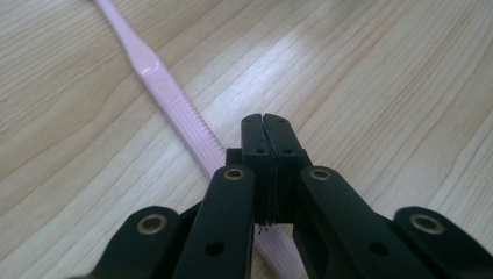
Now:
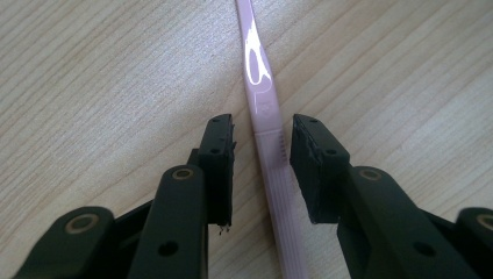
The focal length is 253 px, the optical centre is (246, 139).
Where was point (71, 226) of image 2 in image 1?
on the gripper
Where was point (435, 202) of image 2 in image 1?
hidden
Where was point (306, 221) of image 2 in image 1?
hidden
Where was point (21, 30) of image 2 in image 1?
out of view
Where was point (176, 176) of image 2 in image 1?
on the gripper
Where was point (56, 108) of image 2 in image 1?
out of view
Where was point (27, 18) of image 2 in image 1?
out of view
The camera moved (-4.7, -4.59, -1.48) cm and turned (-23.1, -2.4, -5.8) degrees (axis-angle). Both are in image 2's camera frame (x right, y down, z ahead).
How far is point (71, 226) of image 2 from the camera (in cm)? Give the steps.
In image 1: it moves with the camera, so can't triangulate
Estimated depth ≈ 5.7 cm
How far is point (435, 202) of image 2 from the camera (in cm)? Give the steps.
In image 1: hidden, so can't triangulate
Estimated depth ≈ 12.9 cm
